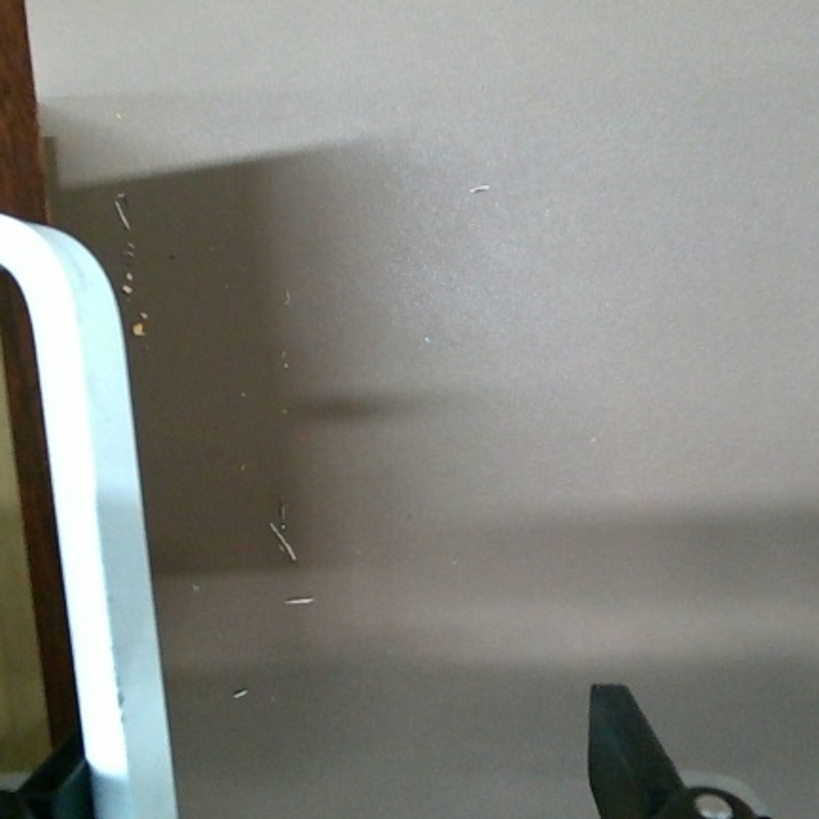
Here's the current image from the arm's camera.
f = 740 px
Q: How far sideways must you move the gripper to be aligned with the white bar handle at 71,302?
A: 1.7 in left.
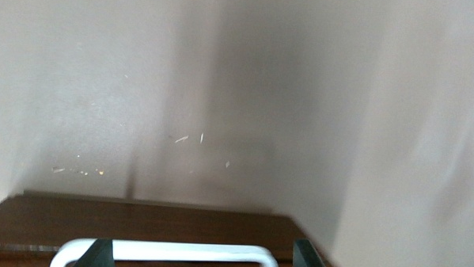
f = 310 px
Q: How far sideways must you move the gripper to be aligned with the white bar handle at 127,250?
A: 2.2 in left.
